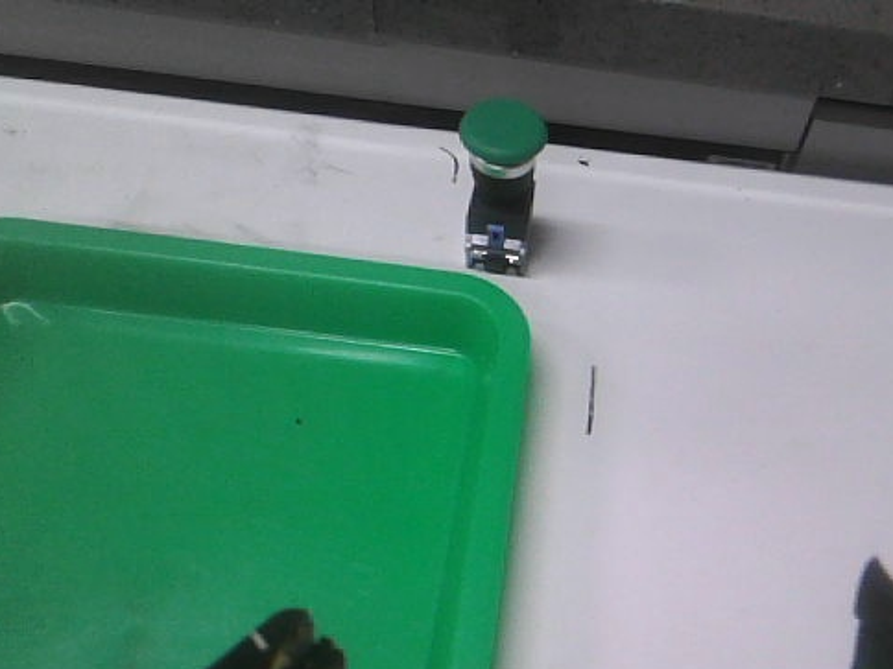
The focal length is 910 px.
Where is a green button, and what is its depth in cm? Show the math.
Position in the image: (502, 129)
Edges: (460, 131), (545, 131)
Size in the image = 545 - 460 = 85 px
Actual size: about 3.6 cm
Depth = focal length * actual size / size in the image = 910 * 3.6 / 85 = 38.5 cm
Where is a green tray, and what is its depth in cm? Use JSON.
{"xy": [237, 434], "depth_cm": 38.0}
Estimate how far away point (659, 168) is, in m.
0.50
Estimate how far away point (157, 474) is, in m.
0.37
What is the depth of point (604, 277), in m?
0.45
